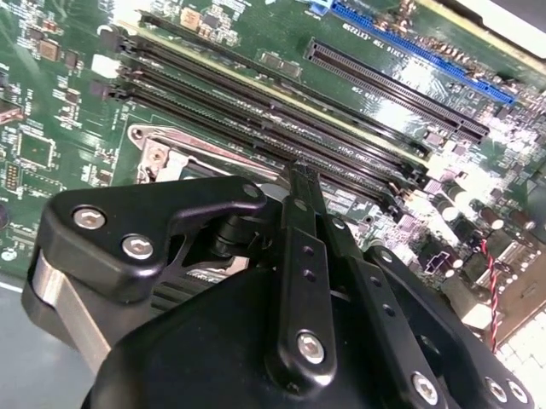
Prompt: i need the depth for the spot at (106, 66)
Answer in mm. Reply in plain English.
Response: The depth of the spot at (106, 66) is 132 millimeters.

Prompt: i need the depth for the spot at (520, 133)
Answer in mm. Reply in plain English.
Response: The depth of the spot at (520, 133) is 161 millimeters.

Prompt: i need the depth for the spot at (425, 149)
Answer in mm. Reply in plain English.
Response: The depth of the spot at (425, 149) is 151 millimeters.

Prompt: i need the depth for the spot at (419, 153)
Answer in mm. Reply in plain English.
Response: The depth of the spot at (419, 153) is 147 millimeters.

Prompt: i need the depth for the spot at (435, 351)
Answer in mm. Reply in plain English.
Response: The depth of the spot at (435, 351) is 96 millimeters.

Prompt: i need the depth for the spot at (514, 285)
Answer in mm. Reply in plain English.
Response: The depth of the spot at (514, 285) is 179 millimeters.

